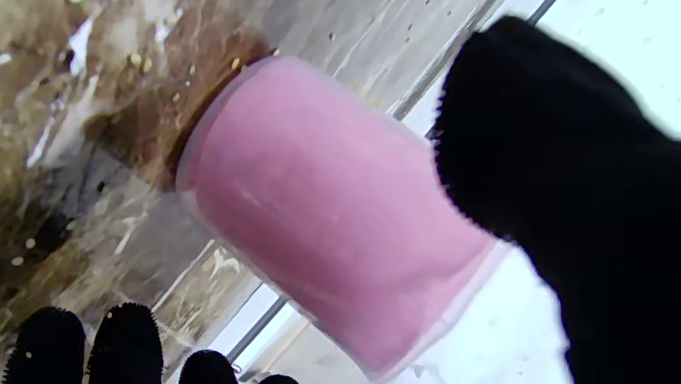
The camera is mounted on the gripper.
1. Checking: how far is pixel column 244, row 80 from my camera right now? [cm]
14.8 cm
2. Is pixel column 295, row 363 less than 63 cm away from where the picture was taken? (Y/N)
Y
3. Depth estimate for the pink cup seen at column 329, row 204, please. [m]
0.133 m
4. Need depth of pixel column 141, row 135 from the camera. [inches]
5.0 in
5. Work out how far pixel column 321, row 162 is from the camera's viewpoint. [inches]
5.4 in
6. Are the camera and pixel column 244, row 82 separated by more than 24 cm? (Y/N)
N
